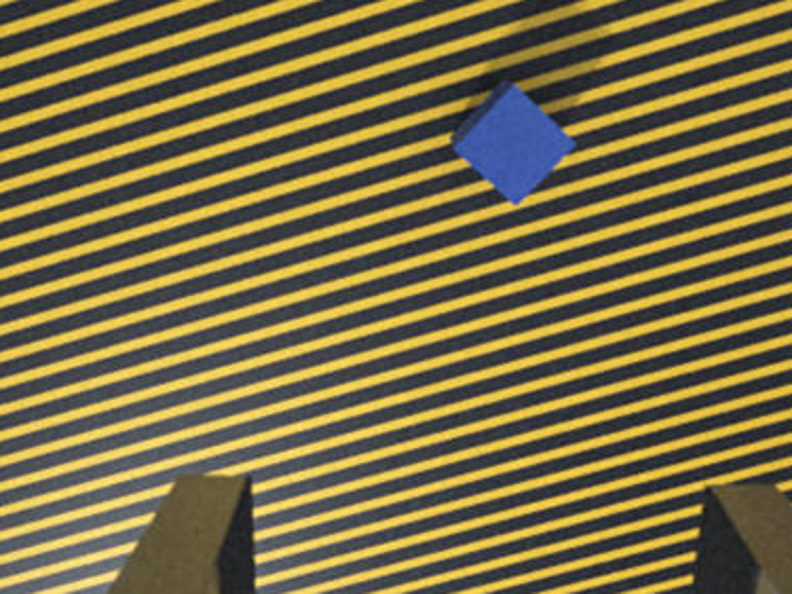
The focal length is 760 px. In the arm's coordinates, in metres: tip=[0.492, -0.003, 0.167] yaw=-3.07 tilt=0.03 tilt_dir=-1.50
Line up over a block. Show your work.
Block: at (512, 142)
Where the gripper would land: (435, 205)
Offset right in the picture: about 0.026 m
Offset up in the picture: about 0.030 m
Picture right, in the arm's axes = (cos(yaw), sin(yaw)) = (cos(-3.07), sin(-3.07)) = (-0.997, -0.072)
Picture up, in the arm's axes = (-sin(yaw), cos(yaw)) = (0.072, -0.997)
Move = offset right * picture right + offset up * picture up = 0.026 * (-0.997, -0.072) + 0.030 * (0.072, -0.997) = (-0.024, -0.032) m
Target = tip + move = (0.492, -0.003) + (-0.024, -0.032) = (0.468, -0.035) m
Distance to move = sqrt((-0.024)^2 + (-0.032)^2) = 0.040 m
Lined up before the move (within 0.02 m)? 0.040 >= 0.02, so no
